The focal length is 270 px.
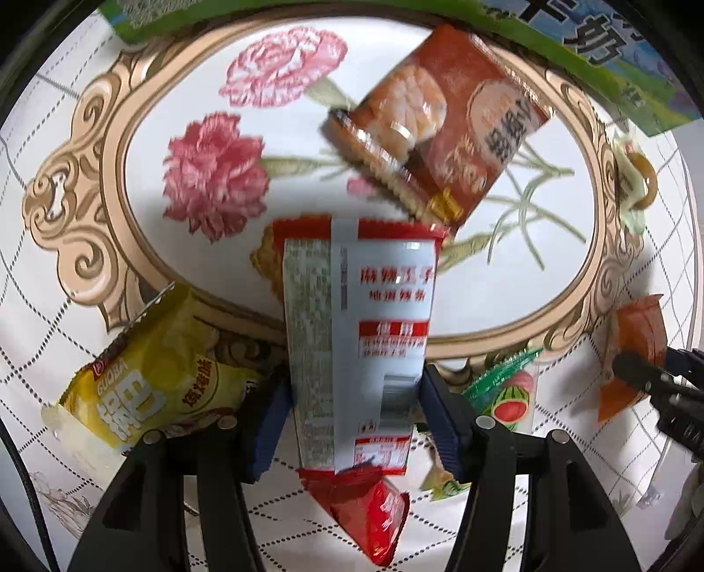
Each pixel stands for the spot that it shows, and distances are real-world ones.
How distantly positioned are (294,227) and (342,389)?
0.057 metres

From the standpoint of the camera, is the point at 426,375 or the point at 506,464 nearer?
the point at 506,464

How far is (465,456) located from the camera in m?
0.062

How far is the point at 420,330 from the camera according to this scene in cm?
8.6

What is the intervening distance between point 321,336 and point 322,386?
0.78 inches

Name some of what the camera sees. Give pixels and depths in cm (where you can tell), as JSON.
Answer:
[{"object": "tablecloth", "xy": [198, 71]}, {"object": "red-and-white snack packet", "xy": [359, 347], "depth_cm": 8.9}]

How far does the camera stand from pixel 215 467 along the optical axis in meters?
0.052

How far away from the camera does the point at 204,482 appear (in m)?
0.047

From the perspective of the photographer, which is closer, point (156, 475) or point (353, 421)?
point (156, 475)

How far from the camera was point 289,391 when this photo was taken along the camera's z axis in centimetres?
9.8

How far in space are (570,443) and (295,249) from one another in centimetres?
10.1

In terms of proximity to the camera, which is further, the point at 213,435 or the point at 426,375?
the point at 426,375

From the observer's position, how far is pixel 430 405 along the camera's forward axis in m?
0.087

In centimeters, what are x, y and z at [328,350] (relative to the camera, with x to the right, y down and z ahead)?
(-0.8, 1.4, 8.9)

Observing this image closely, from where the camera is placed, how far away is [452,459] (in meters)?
0.065

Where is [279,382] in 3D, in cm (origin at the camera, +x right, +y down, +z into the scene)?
(-2.6, 2.7, 9.1)

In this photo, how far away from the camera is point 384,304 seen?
8.4 cm
